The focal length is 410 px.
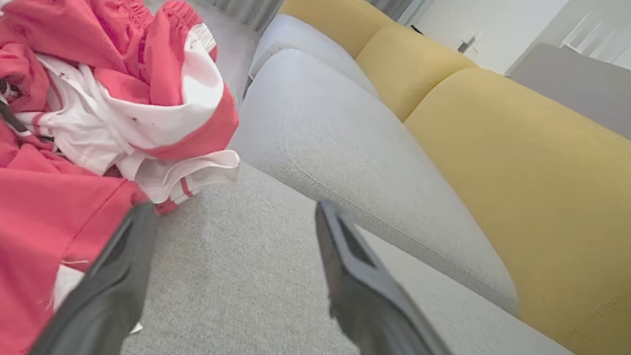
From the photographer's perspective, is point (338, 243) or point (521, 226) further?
point (521, 226)

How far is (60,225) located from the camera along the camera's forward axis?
6.86 inches

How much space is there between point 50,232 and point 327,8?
278.7 cm

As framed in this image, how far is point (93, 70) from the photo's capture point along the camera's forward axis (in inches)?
9.22

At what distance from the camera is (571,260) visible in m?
0.844

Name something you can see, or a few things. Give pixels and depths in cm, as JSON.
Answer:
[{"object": "garment", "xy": [34, 114], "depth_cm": 20.6}]

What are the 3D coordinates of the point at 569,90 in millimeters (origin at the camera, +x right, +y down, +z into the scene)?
(870, -302, 1584)

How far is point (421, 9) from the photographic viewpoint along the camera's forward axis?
128.88 inches

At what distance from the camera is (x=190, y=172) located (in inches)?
9.32

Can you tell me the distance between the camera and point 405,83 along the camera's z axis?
190.5 cm

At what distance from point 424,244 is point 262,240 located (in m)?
0.455

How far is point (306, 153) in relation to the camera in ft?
2.276

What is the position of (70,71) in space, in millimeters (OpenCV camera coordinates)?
(-146, -65, 221)

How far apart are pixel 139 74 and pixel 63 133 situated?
0.067 m

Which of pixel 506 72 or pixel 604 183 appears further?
pixel 506 72

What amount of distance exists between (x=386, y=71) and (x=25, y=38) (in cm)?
209.0

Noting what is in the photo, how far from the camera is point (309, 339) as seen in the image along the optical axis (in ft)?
0.879
